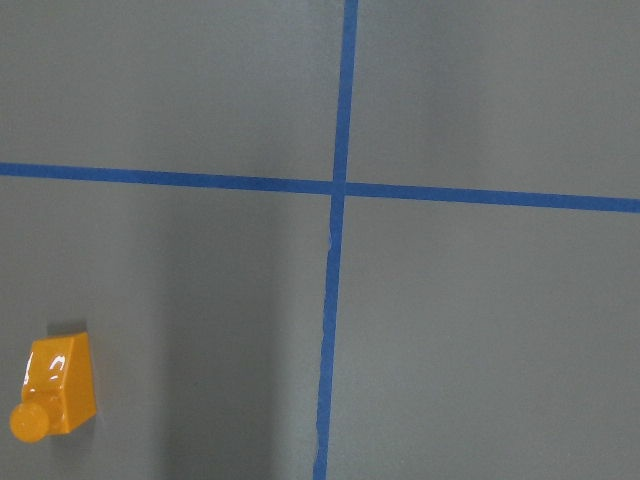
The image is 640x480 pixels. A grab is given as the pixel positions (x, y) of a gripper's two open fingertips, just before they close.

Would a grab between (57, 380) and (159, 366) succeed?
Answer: No

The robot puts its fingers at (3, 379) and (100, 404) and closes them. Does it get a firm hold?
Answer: Yes

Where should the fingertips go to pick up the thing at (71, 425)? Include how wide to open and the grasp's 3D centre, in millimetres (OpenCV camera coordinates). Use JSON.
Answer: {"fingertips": [[1, 386], [103, 392]], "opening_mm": 74, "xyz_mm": [-190, 106, 325]}

